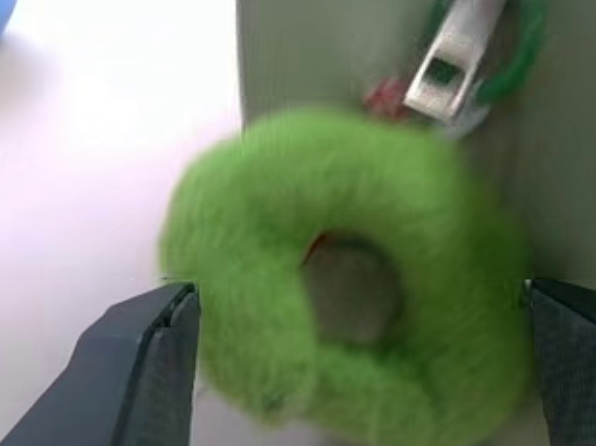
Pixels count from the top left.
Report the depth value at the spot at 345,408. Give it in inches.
~4.3 inches
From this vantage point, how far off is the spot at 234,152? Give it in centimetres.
~11.7 centimetres
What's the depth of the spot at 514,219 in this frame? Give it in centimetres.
~11.1 centimetres
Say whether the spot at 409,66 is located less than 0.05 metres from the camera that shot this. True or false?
false
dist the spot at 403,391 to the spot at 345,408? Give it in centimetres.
~0.9 centimetres
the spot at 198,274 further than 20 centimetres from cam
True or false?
false
